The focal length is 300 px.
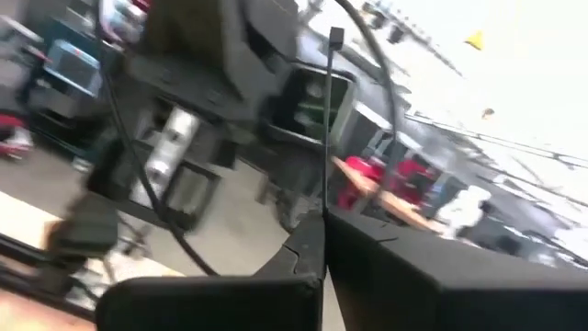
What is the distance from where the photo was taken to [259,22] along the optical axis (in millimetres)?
134

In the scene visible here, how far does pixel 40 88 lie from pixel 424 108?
13.933ft

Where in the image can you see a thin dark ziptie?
[328,119]

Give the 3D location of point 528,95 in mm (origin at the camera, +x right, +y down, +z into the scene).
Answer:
(2908, -902, 3663)

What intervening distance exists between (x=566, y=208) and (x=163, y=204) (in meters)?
5.487

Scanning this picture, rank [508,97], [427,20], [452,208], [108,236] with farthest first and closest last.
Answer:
[508,97]
[427,20]
[452,208]
[108,236]

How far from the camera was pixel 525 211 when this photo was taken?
165.05 inches

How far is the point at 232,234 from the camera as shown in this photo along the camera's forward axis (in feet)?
8.537

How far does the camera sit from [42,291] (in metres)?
0.441

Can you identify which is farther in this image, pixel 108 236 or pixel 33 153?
pixel 33 153

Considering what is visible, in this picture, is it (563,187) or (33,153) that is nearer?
(33,153)

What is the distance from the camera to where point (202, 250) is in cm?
217.4

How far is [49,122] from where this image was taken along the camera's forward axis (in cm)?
213.3

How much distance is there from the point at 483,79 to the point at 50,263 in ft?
15.128

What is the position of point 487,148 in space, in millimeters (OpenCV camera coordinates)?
(2750, -273, 4222)

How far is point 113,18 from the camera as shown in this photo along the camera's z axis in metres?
1.963

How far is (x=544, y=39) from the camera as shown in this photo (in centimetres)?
300.5

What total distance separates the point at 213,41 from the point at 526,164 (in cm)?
518.7
